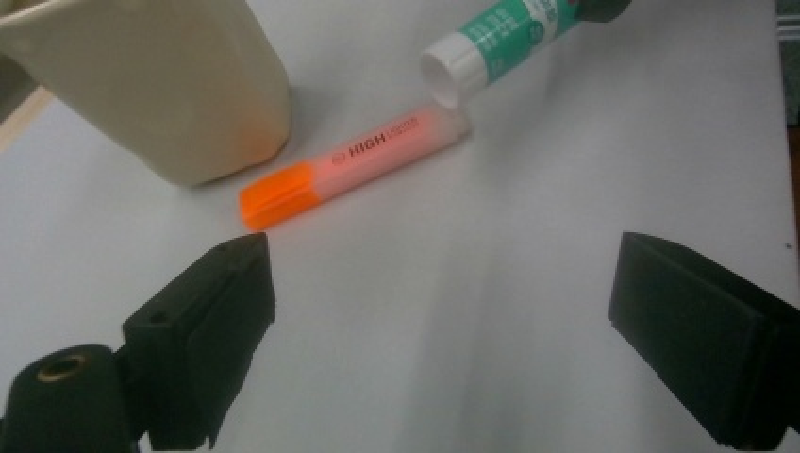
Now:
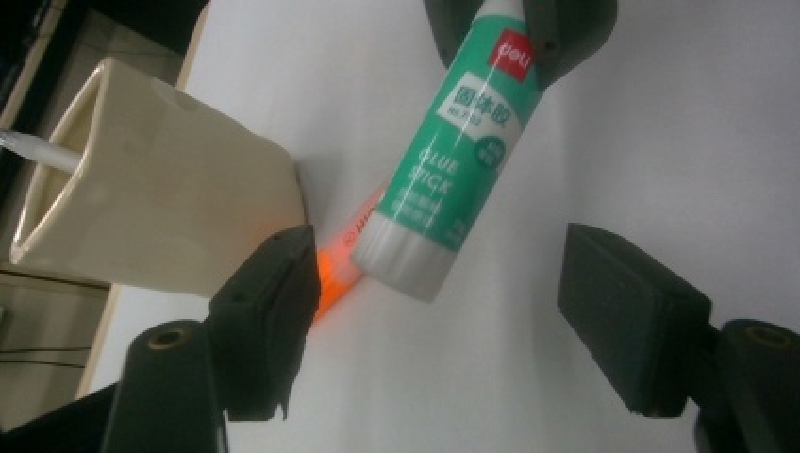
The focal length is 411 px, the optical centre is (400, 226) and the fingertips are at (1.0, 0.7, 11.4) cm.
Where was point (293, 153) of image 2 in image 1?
[291, 78]
